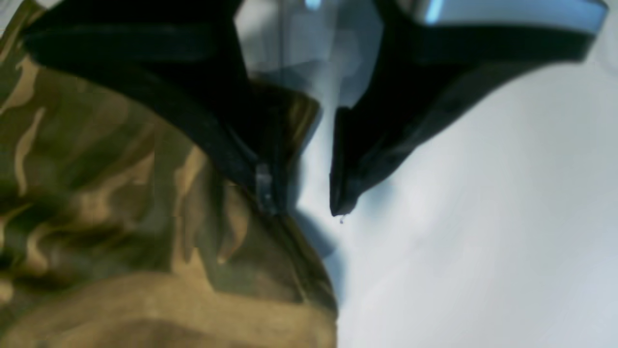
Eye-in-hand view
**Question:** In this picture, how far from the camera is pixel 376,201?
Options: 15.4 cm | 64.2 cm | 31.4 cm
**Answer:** 15.4 cm

